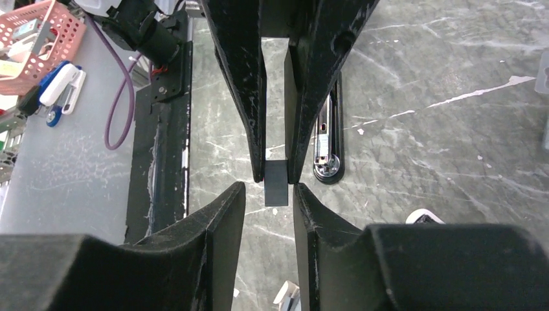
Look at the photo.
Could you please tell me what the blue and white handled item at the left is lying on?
It is lying on a light grey surface.

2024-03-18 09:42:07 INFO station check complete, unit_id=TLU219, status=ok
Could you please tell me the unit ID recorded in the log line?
The unit ID is TLU219.

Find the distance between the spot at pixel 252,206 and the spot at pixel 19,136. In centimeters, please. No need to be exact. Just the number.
68

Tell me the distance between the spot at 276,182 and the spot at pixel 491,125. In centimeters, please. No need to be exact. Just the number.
26

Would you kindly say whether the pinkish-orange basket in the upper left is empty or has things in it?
It has things in it.

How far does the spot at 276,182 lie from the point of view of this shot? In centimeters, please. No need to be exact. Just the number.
14

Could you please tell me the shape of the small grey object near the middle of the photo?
It looks like a small rectangular block.

